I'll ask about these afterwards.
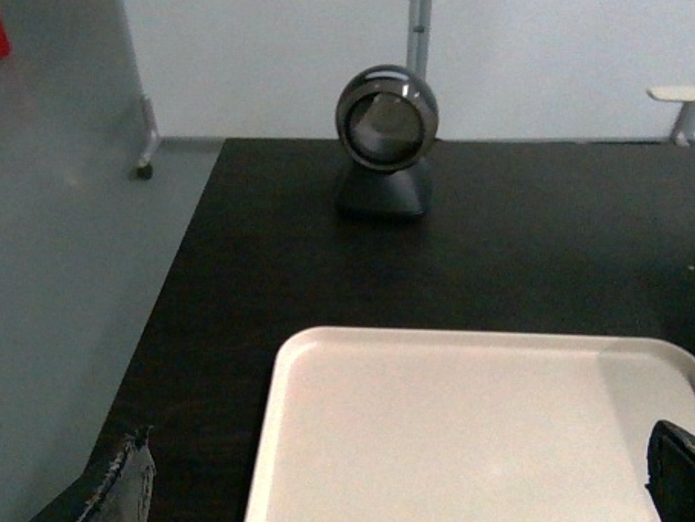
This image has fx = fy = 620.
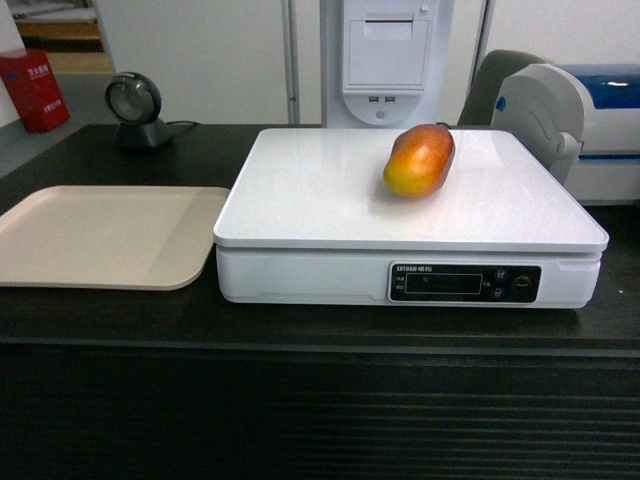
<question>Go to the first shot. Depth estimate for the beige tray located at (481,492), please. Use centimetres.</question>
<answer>36.9 cm</answer>
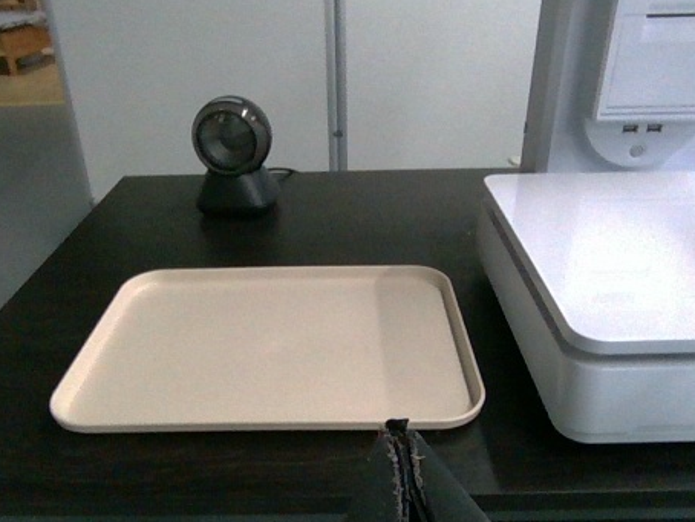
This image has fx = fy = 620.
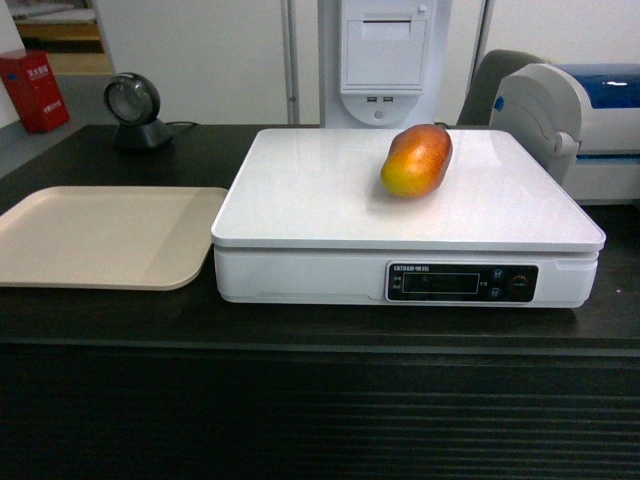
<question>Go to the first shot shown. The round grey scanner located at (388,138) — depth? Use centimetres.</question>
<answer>56.4 cm</answer>
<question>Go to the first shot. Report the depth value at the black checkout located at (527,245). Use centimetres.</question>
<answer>56.7 cm</answer>
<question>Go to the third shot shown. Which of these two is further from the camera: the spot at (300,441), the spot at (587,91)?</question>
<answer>The spot at (587,91)</answer>
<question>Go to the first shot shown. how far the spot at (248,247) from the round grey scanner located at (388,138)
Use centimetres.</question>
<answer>16.0 cm</answer>
